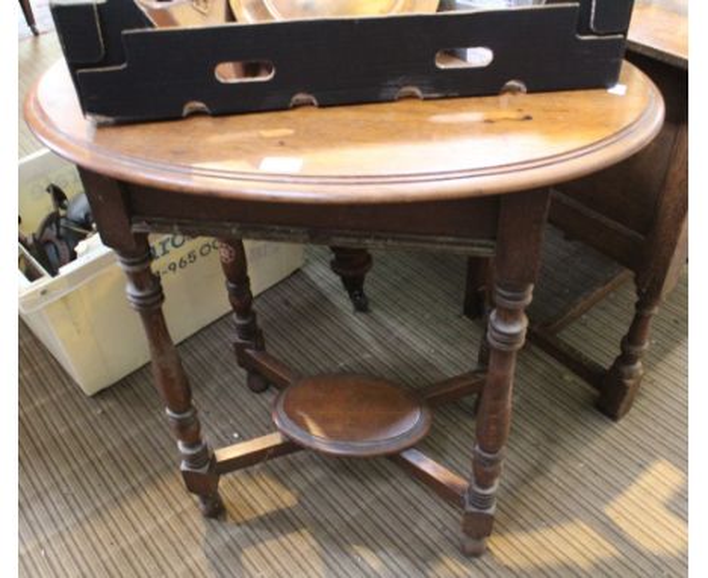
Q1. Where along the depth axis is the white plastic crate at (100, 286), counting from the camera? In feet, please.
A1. 6.7 feet

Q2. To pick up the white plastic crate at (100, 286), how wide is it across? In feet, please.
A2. 1.5 feet

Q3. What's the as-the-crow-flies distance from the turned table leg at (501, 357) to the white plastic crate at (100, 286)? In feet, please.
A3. 3.0 feet

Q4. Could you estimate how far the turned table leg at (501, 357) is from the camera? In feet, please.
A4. 5.0 feet

